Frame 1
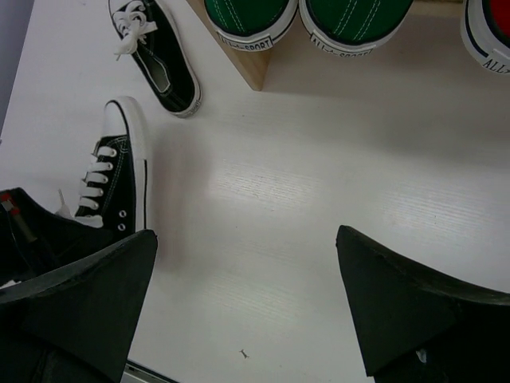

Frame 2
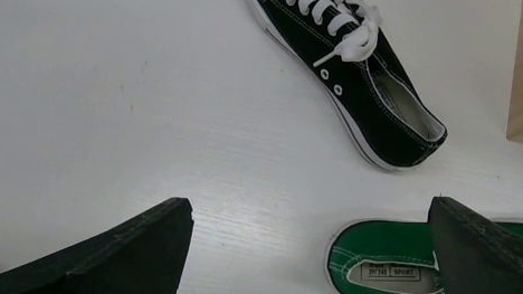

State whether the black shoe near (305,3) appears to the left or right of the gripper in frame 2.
left
